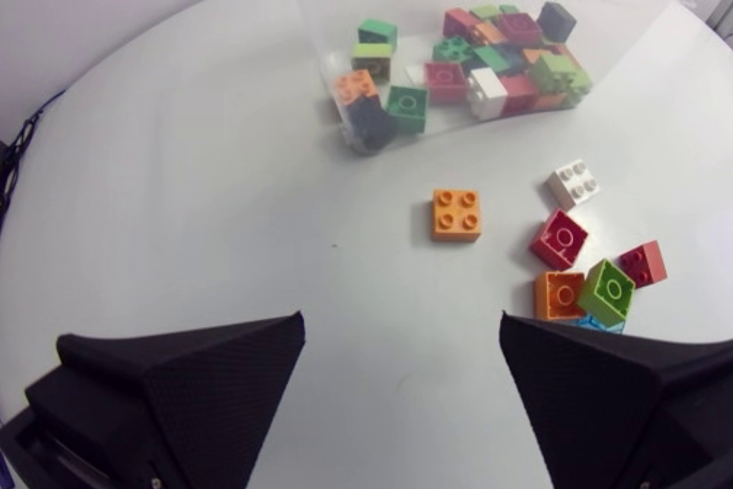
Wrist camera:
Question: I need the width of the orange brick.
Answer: 32 mm

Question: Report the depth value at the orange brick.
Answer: 217 mm

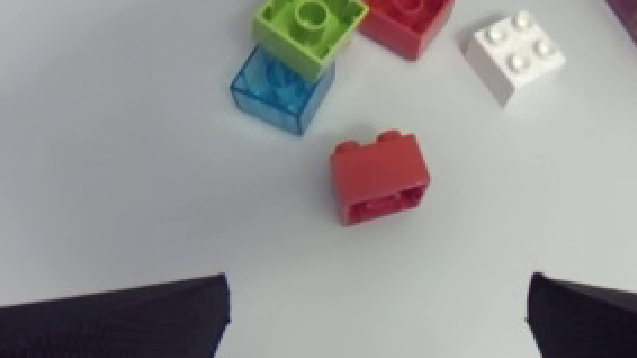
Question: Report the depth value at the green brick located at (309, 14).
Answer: 191 mm

